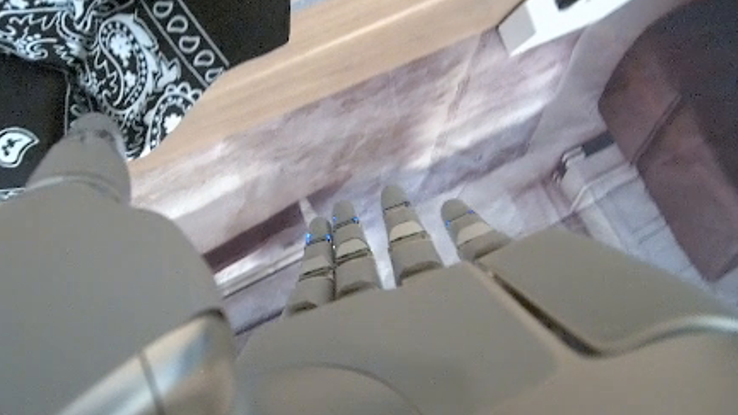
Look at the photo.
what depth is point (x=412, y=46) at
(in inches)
20.4 inches or so.
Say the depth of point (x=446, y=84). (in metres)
The camera is 0.576 metres from point (x=446, y=84).
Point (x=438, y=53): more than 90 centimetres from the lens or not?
Nope.
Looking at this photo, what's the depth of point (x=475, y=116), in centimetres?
It's roughly 57.3 centimetres from the lens.
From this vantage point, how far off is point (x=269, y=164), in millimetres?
The depth is 527 millimetres.
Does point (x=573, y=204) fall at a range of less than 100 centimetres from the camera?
Yep.
